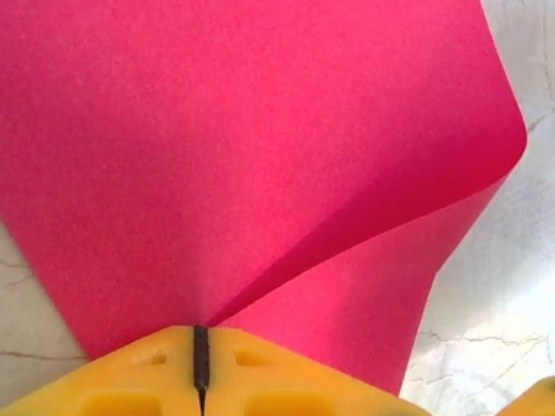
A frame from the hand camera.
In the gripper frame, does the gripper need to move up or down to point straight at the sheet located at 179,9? up
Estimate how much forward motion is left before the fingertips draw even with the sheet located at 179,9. 0.8 centimetres
